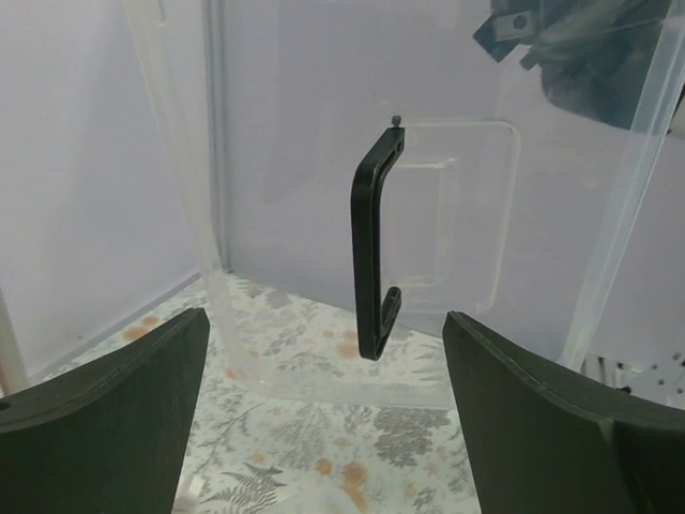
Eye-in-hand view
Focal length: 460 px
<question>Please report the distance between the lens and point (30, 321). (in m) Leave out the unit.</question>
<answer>0.638</answer>
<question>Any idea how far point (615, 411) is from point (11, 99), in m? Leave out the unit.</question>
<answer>0.690</answer>
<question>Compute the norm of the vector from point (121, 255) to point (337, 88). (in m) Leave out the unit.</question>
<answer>0.469</answer>
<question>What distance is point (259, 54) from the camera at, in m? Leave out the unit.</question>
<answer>0.837</answer>
